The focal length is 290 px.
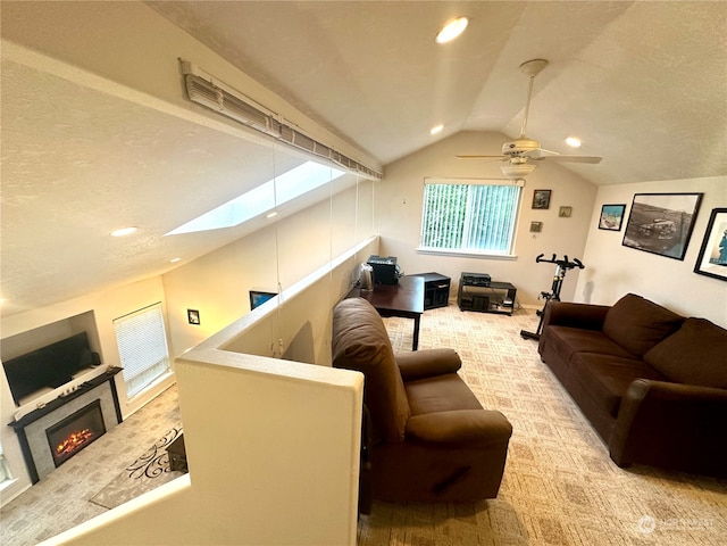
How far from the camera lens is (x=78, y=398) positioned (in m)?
3.62

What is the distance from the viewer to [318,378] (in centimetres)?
87

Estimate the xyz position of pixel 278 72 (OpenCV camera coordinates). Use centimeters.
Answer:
(-35, -83, 120)

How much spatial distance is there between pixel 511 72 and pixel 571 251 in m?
3.39

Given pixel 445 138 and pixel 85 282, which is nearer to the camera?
pixel 85 282

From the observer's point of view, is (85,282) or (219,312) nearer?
(85,282)

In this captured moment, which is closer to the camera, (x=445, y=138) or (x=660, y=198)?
(x=660, y=198)

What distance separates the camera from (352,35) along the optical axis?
1.12 metres

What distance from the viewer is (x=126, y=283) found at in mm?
4184

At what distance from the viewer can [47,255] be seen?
67.2 inches

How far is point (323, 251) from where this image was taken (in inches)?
199

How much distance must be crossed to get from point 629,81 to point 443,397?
2.40 meters

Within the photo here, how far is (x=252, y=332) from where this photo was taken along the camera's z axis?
134cm

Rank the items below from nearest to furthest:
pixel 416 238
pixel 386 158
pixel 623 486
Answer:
pixel 623 486 < pixel 386 158 < pixel 416 238

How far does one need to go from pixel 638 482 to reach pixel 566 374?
0.90 meters

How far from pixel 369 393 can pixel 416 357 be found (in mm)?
911

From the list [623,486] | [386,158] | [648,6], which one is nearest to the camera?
[648,6]

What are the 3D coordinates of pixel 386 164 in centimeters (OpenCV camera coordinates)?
(38, -178, 472)

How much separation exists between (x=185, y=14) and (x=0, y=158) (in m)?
0.68

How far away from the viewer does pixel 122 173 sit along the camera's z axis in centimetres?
120

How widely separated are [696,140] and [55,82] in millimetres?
3683

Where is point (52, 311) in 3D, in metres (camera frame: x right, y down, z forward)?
(-3.56, 0.44, 3.30)

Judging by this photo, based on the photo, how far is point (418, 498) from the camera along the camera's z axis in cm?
154
